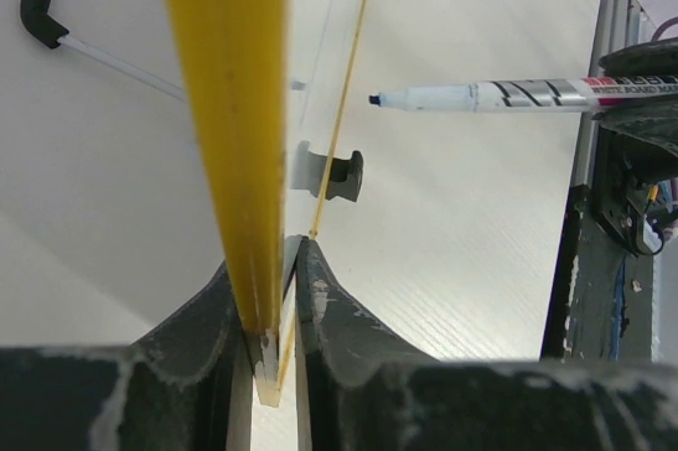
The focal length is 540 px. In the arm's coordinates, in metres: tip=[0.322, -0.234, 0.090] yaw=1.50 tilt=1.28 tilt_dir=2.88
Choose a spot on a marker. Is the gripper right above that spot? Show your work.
Marker: at (575, 94)
Spot straight below the gripper: (161, 289)
Offset right in the picture ≈ 0.069 m
Offset up in the picture ≈ 0.042 m
Picture right, in the arm's axes = (cos(yaw), sin(yaw)) = (cos(1.50), sin(1.50)) = (0.071, 0.997)
Picture up, in the arm's axes = (-sin(yaw), cos(yaw)) = (-0.997, 0.071)
Move = offset right × picture right + offset up × picture up = 0.069 × (0.071, 0.997) + 0.042 × (-0.997, 0.071) = (-0.037, 0.072) m
Target = tip + move = (0.322, -0.234) + (-0.037, 0.072) = (0.285, -0.162) m
Length of the move = √((-0.037)² + 0.072²) = 0.081 m
Lined up (within 0.02 m)? 0.081 ≥ 0.02, so no
